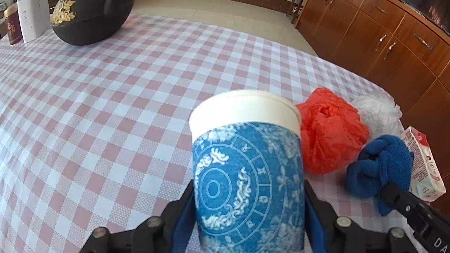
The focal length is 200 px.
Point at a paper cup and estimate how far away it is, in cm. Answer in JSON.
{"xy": [245, 134], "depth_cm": 8.3}
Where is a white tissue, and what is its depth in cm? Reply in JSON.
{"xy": [378, 111], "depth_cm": 19.4}
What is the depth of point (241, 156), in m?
0.08
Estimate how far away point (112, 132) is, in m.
0.14
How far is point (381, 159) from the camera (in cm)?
15.3
